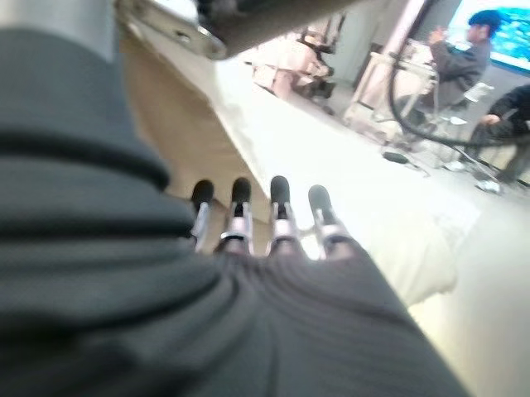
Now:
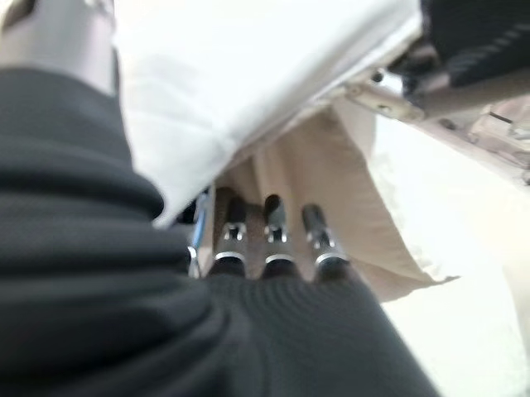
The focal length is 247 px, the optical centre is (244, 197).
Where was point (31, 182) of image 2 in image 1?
on the gripper
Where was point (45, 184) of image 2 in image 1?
on the gripper
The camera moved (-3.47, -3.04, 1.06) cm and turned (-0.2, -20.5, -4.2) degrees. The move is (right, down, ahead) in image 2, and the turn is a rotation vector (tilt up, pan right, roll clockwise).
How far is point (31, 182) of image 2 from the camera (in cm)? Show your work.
In image 1: it moves with the camera, so can't triangulate
Depth by eye ≈ 4.7 cm
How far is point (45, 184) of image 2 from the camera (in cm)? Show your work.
In image 1: it moves with the camera, so can't triangulate
Depth by eye ≈ 4.8 cm
